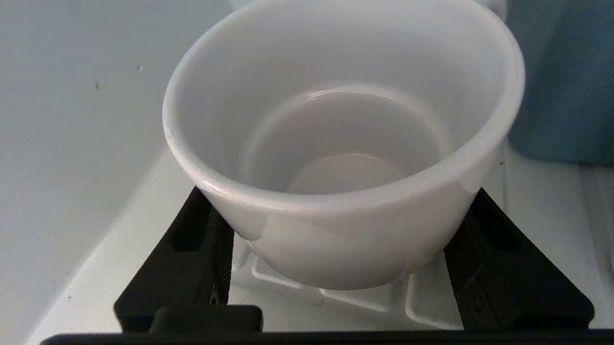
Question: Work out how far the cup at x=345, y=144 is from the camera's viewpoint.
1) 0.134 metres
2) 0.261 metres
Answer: 1)

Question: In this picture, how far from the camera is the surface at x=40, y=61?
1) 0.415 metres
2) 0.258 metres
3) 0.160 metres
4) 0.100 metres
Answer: 2)

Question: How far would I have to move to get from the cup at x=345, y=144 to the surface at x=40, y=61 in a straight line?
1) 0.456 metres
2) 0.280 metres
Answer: 2)

